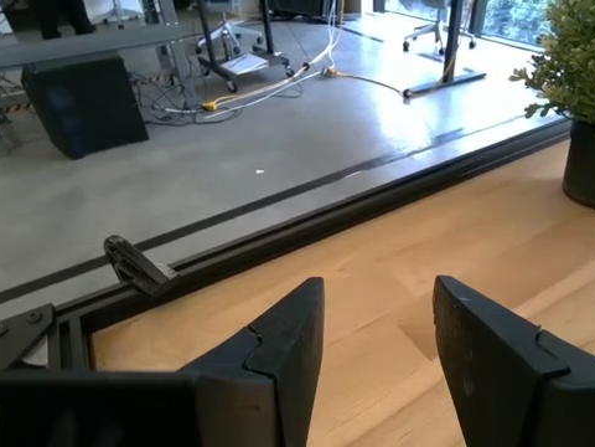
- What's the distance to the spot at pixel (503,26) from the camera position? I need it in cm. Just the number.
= 349.3
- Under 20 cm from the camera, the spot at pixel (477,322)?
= Yes
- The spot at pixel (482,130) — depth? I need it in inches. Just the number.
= 91.3
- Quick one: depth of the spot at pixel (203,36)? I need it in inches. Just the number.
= 129.7
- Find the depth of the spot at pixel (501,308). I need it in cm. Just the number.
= 7.9
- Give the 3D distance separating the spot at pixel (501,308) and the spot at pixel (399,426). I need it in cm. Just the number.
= 17.6
